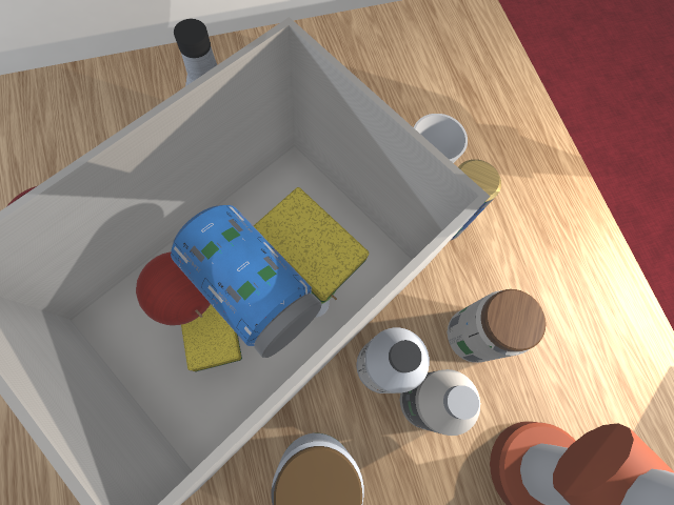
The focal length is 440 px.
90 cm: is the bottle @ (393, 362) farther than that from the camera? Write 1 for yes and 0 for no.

0

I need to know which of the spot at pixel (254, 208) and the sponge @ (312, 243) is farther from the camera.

The spot at pixel (254, 208)

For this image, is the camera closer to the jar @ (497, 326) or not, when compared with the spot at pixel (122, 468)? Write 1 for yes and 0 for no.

0

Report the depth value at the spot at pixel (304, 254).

45.3 cm

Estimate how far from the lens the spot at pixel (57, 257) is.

42.9 cm

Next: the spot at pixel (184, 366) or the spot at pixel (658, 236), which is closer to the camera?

The spot at pixel (184, 366)

